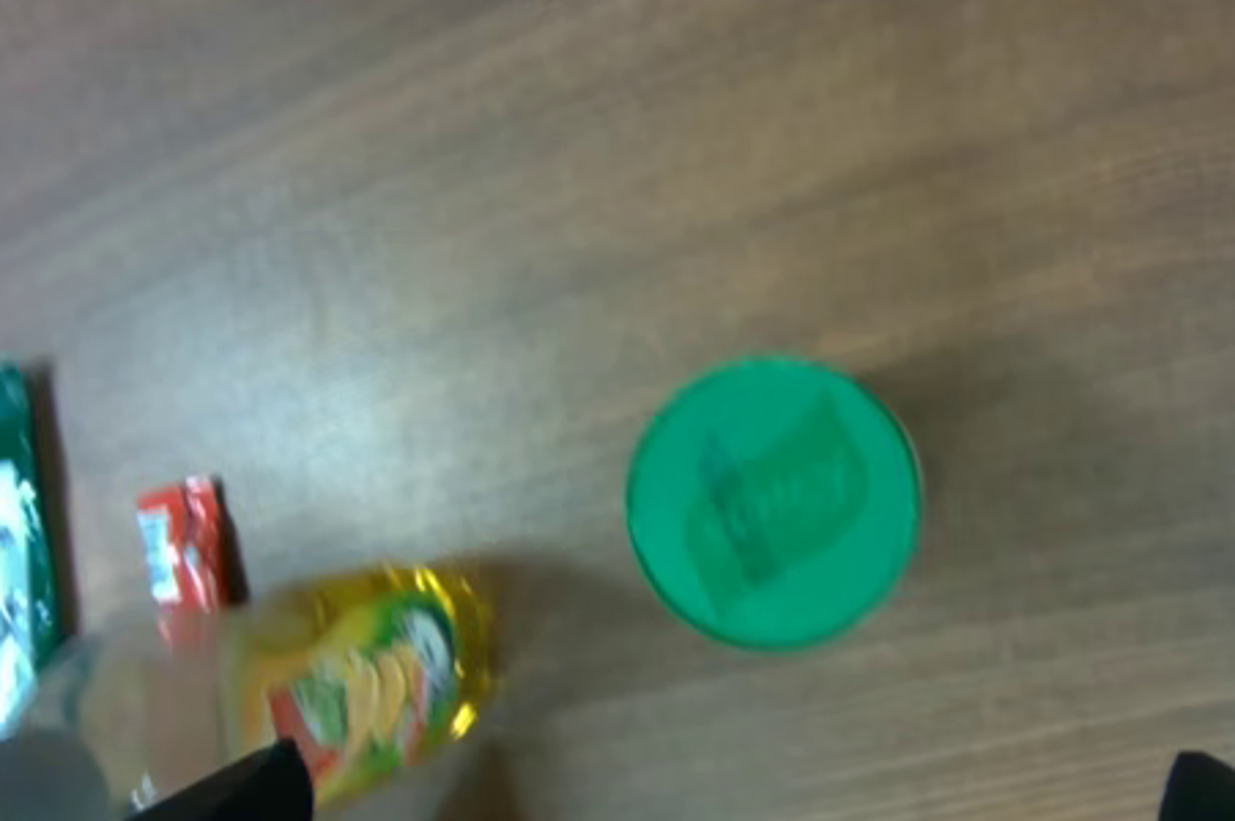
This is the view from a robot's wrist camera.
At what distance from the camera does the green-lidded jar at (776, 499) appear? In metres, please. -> Maybe 0.195 metres.
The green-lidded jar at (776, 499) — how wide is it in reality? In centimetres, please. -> 6.5 centimetres wide.
